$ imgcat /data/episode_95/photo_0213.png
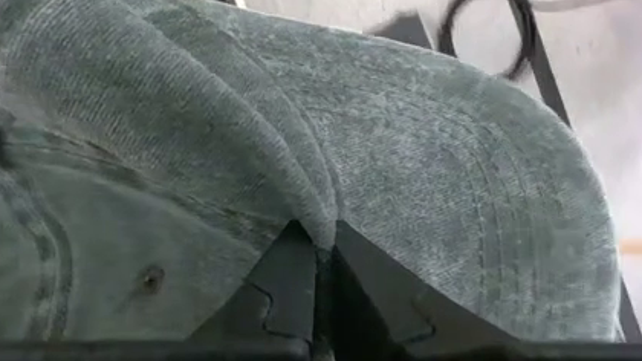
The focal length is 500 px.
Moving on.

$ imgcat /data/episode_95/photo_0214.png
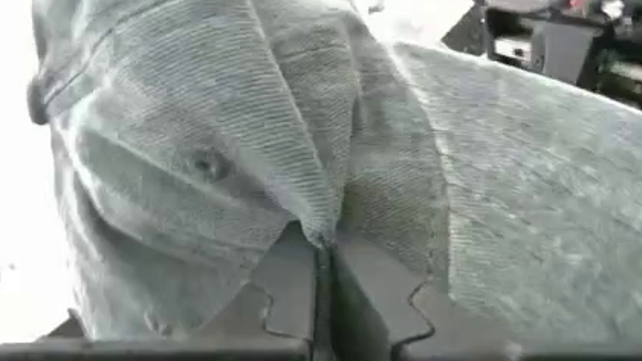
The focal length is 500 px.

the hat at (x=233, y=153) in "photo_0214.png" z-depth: 101 mm
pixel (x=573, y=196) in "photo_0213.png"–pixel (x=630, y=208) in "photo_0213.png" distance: 1951 mm
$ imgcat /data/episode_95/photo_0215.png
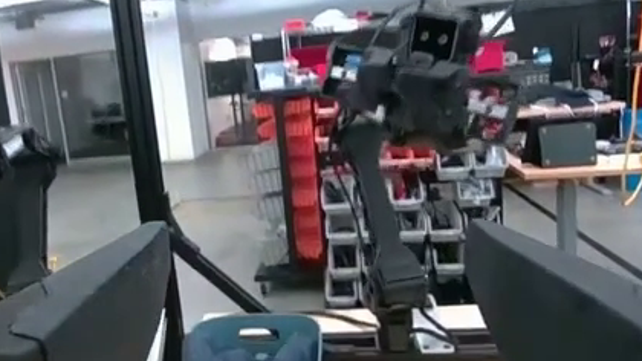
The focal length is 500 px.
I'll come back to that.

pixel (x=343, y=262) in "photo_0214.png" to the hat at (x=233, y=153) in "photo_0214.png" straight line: 34 mm
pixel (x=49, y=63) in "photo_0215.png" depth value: 5107 mm
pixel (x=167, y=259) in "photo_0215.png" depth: 103 mm
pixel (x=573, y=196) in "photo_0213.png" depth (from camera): 142 mm
